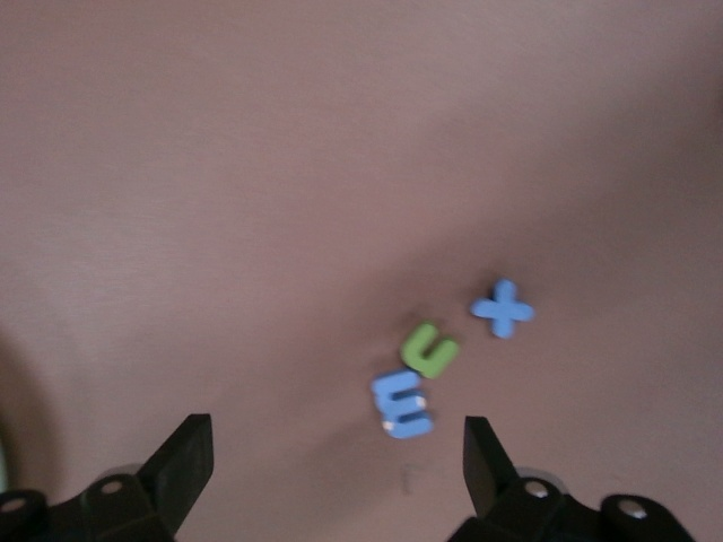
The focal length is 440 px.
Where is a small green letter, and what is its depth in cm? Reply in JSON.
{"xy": [430, 350], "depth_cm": 23.2}
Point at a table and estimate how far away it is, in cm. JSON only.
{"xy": [225, 169], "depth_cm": 21.5}
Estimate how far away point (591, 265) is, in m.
0.225
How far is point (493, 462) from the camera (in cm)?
11.9
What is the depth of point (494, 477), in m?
0.115
